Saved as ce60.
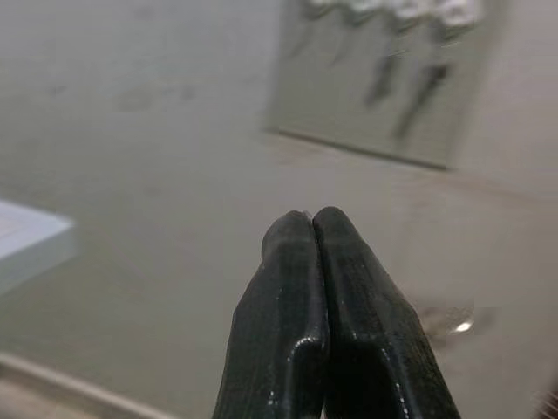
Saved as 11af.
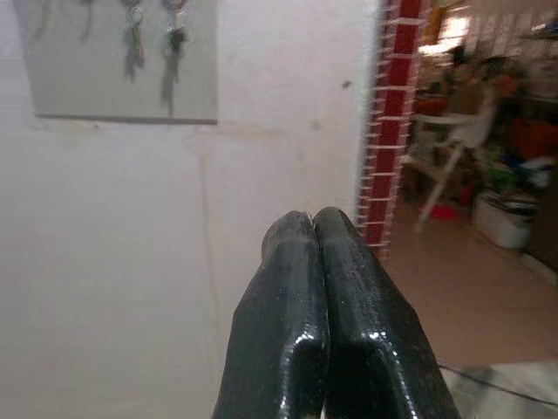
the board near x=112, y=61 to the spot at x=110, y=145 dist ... 14.2 cm
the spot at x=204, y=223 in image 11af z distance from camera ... 72.4 cm
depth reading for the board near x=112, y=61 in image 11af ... 59.8 cm
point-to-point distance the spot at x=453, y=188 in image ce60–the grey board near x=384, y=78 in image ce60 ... 19.6 cm
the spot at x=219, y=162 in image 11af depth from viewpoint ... 69.2 cm
